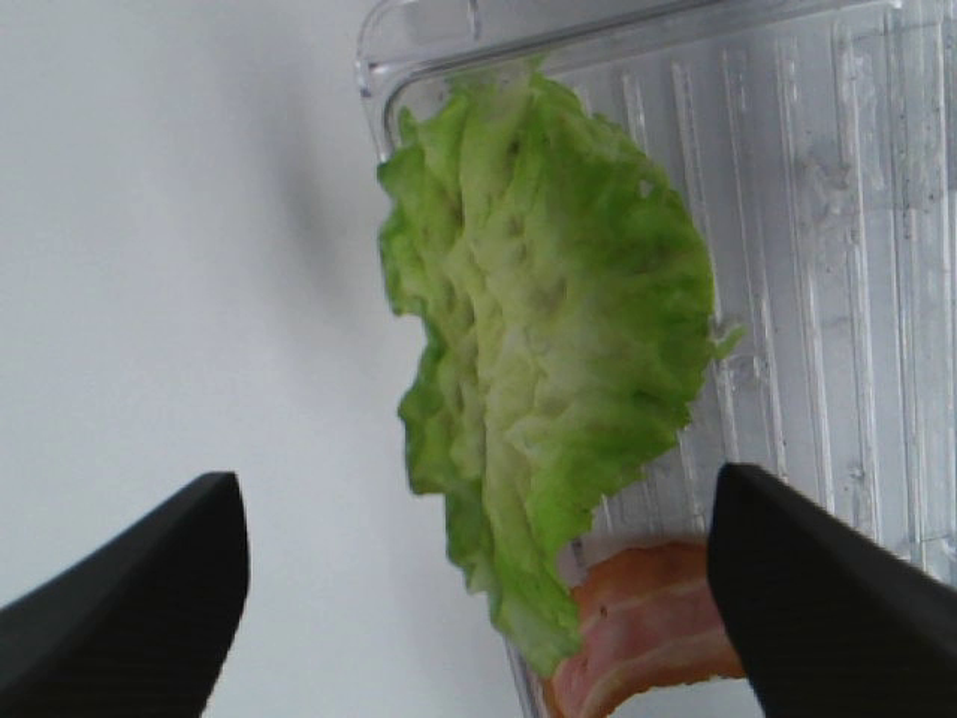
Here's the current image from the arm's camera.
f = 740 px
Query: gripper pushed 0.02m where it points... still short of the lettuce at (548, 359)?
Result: Yes
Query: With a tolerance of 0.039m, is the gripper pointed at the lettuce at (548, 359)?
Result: Yes
